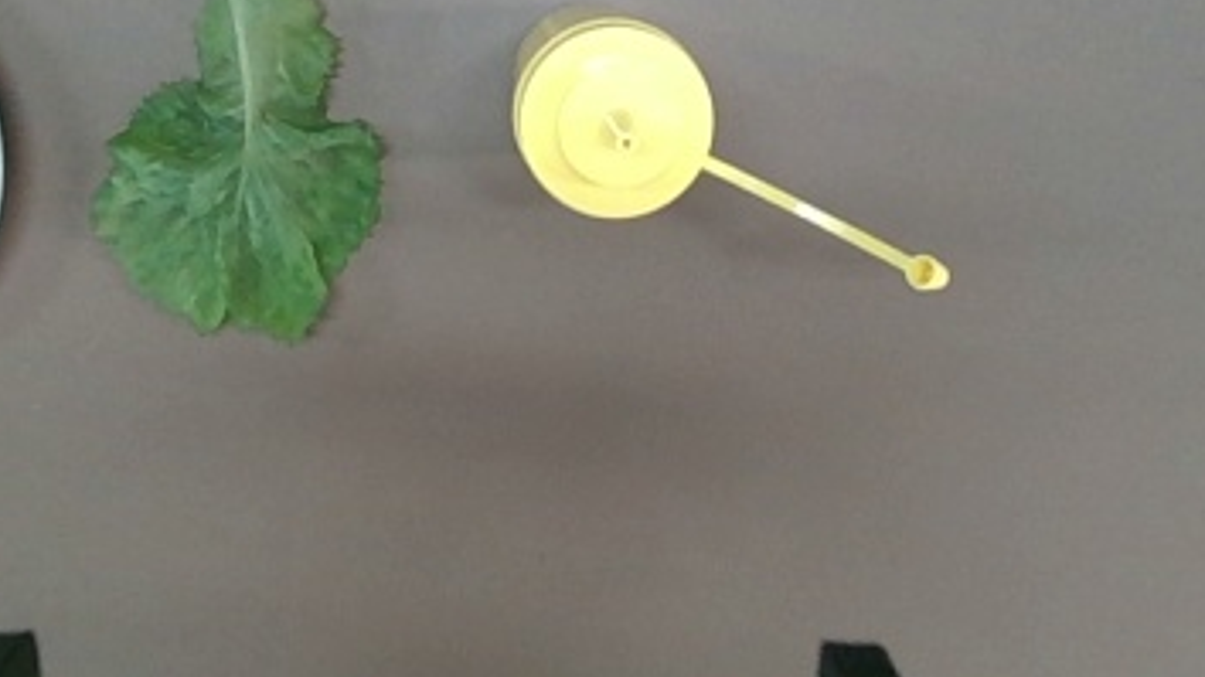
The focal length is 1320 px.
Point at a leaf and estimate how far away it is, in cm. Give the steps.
Location: (236, 199)
Edges: (174, 308), (327, 31)
Apparent span = √((327 − 174)² + (308 − 31)²) = 316 px
Physical span ≈ 13.9 cm
Depth = focal length × physical span / apparent span = 1320 × 13.9 / 316 = 58.1 cm
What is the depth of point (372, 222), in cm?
57.9
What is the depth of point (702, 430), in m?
0.601
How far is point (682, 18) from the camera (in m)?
0.570
